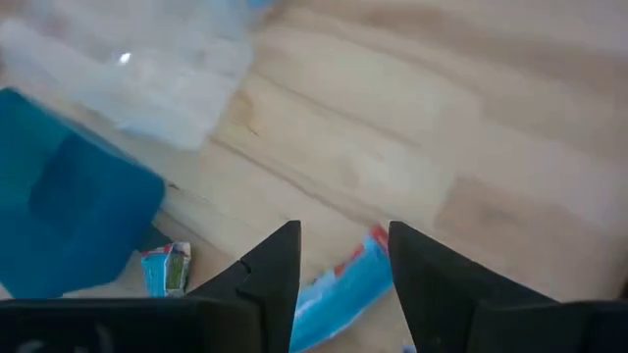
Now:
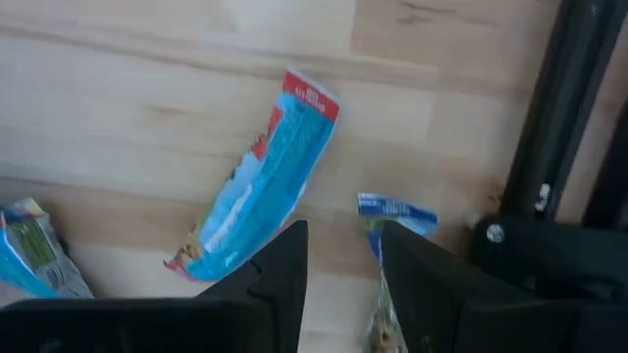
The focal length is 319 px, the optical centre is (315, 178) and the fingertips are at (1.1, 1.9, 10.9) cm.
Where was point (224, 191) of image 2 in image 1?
[303, 291]
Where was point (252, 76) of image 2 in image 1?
[354, 220]
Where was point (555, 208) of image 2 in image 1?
out of view
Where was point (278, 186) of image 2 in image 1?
[341, 303]
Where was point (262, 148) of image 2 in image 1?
[341, 270]
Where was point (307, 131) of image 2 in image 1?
[377, 271]
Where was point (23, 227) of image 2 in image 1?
[175, 258]
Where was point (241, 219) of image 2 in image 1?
[305, 316]
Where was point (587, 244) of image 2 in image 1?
out of view
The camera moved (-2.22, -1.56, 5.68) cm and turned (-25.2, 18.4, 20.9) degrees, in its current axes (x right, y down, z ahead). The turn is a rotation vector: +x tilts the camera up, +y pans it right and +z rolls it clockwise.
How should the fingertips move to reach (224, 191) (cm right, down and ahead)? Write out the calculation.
Same point in image 1: (303, 291)
Lens distortion: small
With the camera's turn undone = (303, 291) rotated by (25.2, -18.4, -20.9) degrees = (216, 166)
Shift in y = 166 - 191 = -25 px
Pixels from centre = 166 - 178 = -12 px
Depth = (focal length · move down - pixels from centre · move ahead) / shift = (319 · (-1.56) - (-12) · 5.68) / (-25) = (-497.64 - (-68.16)) / (-25) = -429.48 / (-25) = 17.2 cm
Right of the camera = (x - centre x) · depth / focal length = (224 - 315) · 17.2 / 319 = -4.9 cm
Down from the camera = (y - centre y) · depth / focal length = (191 - 178) · 17.2 / 319 = 0.7 cm
From the fingertips = (right, down, depth) - fingertips = (-4.9, 0.7, 17.2) - (1.1, 1.9, 10.9) = (-6.0, -1.2, 6.3) cm
Is that point where the fingertips would close? no
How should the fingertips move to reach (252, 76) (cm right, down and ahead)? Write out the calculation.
Same point in image 1: (354, 220)
Lens distortion: small
With the camera's turn undone = (354, 220) rotated by (25.2, -18.4, -20.9) degrees = (237, 80)
Shift in x = 237 - 252 = -15 px
Pixels from centre = 237 - 315 = -78 px
Depth = (focal length · move right - pixels from centre · move ahead) / shift = (319 · (-2.22) - (-78) · 5.68) / (-15) = (-708.18 - (-443.04)) / (-15) = -265.14 / (-15) = 17.7 cm
Right of the camera = (x - centre x) · depth / focal length = (252 - 315) · 17.7 / 319 = -3.5 cm
Down from the camera = (y - centre y) · depth / focal length = (76 - 178) · 17.7 / 319 = -5.7 cm
From the fingertips = (right, down, depth) - fingertips = (-3.5, -5.7, 17.7) - (1.1, 1.9, 10.9) = (-4.6, -7.6, 6.8) cm
Is that point where the fingertips would close? no
